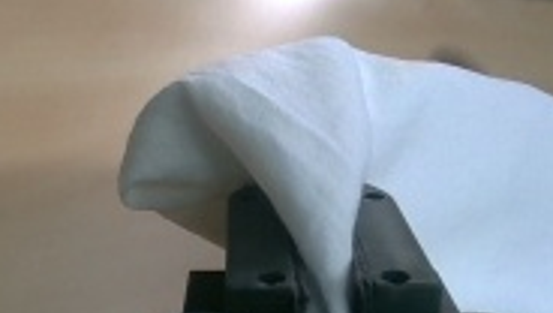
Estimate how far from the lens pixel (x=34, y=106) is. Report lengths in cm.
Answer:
21.1
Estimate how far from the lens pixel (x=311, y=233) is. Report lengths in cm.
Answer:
8.9
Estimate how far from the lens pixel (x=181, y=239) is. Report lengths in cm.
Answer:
20.8
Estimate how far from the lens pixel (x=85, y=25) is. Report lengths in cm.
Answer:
24.2
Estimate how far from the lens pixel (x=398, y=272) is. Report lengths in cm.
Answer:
7.9
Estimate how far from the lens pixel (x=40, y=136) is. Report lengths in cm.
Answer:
20.5
